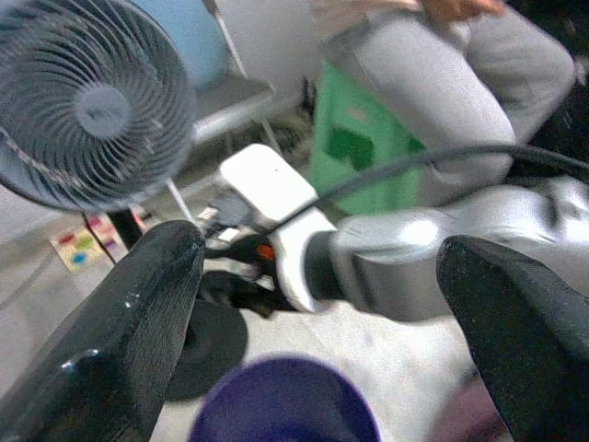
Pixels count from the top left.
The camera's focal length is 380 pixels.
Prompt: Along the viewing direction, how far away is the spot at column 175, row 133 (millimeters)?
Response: 515

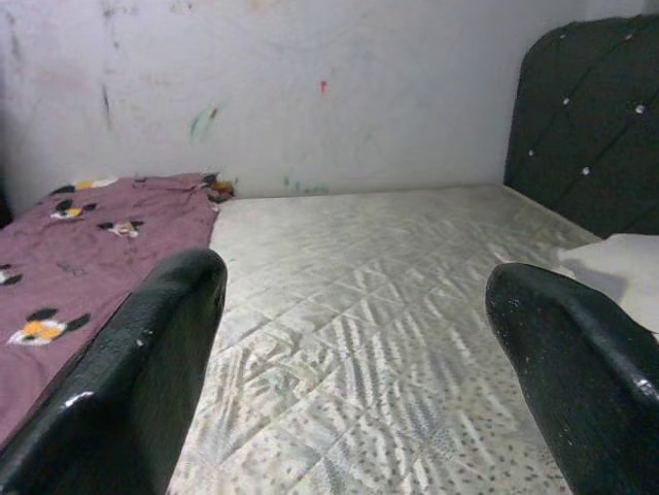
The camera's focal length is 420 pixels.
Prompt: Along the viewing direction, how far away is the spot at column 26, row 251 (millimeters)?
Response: 1061

